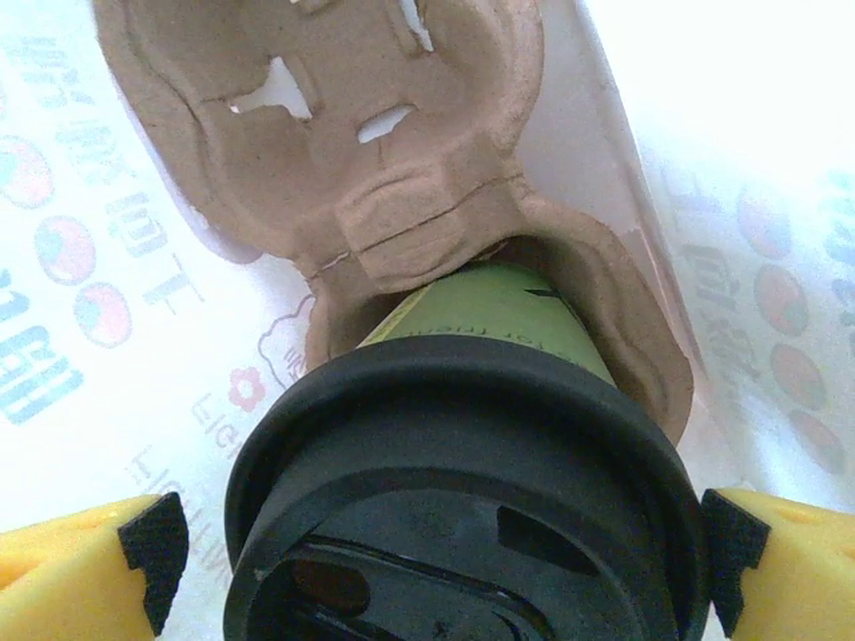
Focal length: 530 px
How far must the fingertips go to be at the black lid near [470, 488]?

Roughly 2.5 cm

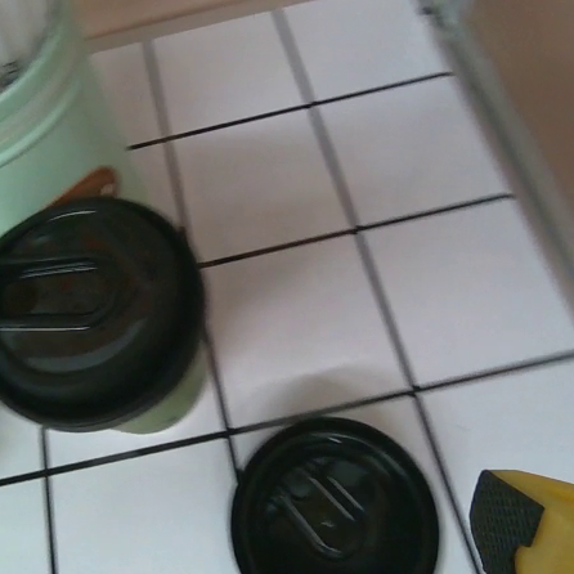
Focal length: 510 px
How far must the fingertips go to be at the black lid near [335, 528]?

Roughly 15.6 cm

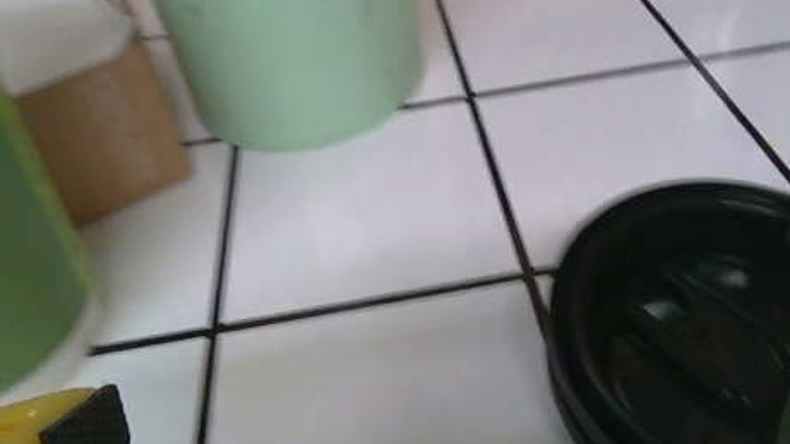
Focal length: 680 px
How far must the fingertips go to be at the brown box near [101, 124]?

Roughly 19.3 cm

